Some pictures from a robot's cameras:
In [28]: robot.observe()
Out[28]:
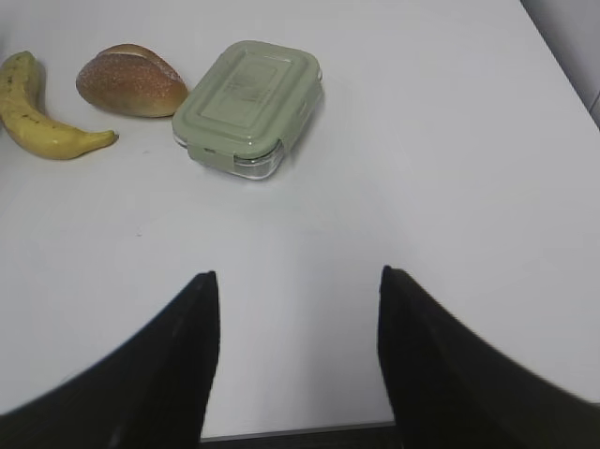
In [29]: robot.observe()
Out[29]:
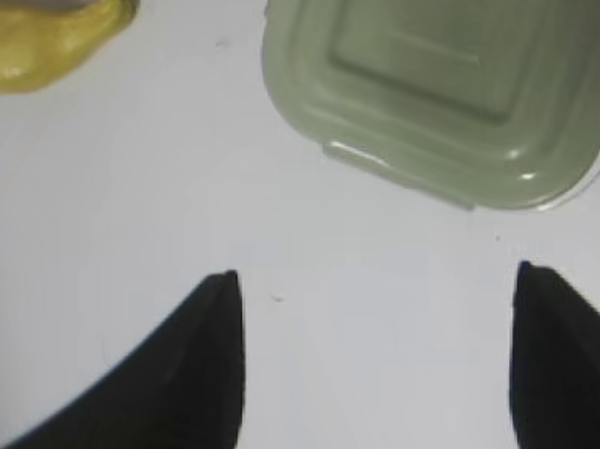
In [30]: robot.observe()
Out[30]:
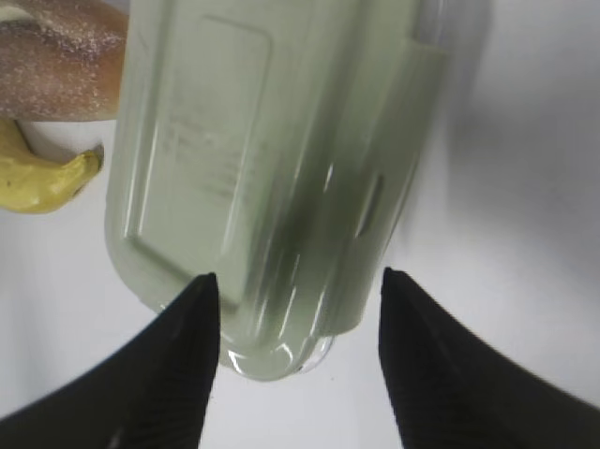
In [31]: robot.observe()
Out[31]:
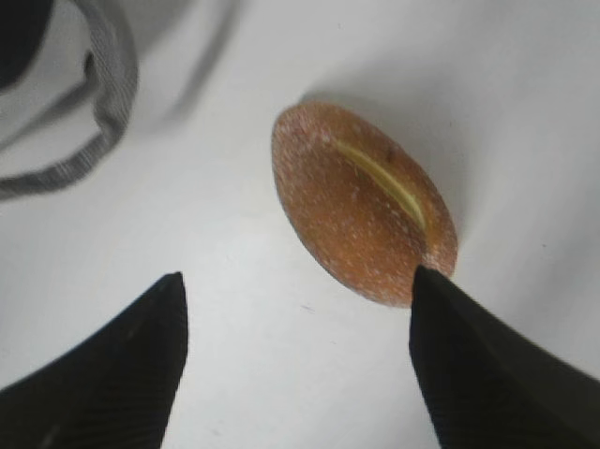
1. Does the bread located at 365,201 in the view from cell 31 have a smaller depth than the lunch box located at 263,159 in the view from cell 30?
No.
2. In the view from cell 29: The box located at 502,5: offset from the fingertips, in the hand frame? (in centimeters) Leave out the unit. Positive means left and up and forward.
-3.6, 2.8, 10.1
